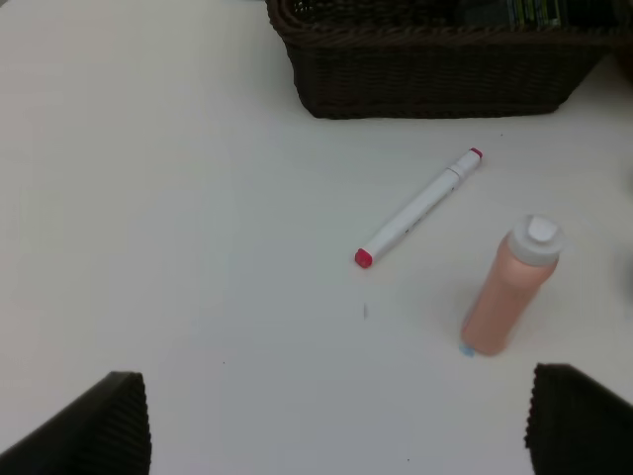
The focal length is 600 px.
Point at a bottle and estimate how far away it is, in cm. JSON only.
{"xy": [508, 293], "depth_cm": 35.0}
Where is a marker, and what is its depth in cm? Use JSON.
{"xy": [421, 207], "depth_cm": 46.3}
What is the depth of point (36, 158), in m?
0.461
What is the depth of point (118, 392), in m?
0.108
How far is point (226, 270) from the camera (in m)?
0.431
